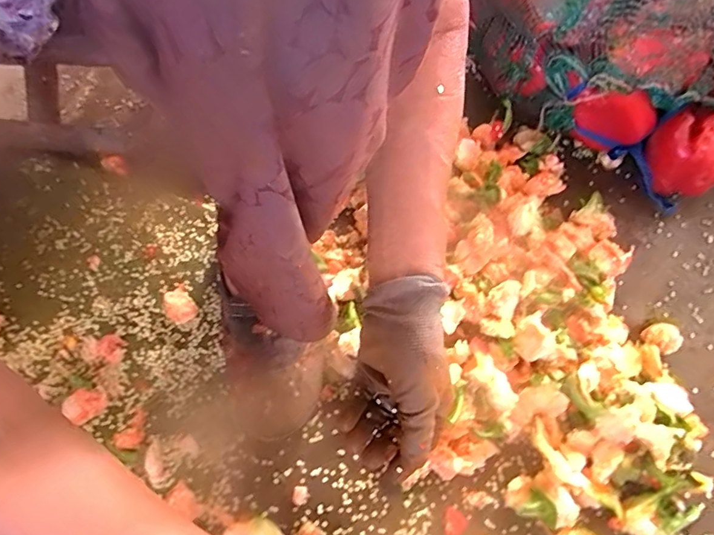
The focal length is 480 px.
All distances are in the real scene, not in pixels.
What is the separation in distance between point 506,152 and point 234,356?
0.370 metres

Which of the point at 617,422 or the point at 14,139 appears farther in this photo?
the point at 14,139

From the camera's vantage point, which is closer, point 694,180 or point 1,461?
point 1,461

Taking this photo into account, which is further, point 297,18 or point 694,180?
point 694,180

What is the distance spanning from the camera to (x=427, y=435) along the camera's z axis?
1.132 ft

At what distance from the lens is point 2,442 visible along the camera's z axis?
0.771 feet

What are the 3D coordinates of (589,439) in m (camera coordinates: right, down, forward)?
(0.213, 0.158, 0.426)

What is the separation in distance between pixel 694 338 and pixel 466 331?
0.254 m

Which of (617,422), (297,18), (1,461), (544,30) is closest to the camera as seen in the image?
(297,18)

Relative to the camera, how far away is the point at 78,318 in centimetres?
49.9

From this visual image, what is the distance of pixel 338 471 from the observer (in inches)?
17.69

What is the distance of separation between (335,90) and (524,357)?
1.138 feet

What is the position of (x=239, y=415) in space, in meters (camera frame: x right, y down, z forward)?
(-0.115, 0.146, 0.468)

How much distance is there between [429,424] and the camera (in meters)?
0.344

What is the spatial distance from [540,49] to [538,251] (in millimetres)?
199

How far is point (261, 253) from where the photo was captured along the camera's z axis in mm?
261

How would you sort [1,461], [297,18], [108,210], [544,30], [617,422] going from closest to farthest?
[297,18] → [1,461] → [617,422] → [544,30] → [108,210]

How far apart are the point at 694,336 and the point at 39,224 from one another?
0.720m

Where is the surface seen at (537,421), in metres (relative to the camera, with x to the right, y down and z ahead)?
(0.167, 0.143, 0.433)

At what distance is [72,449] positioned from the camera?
26.0cm

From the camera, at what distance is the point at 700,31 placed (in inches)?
17.82

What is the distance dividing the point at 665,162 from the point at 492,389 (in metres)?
0.321

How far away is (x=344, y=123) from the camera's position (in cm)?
19.5
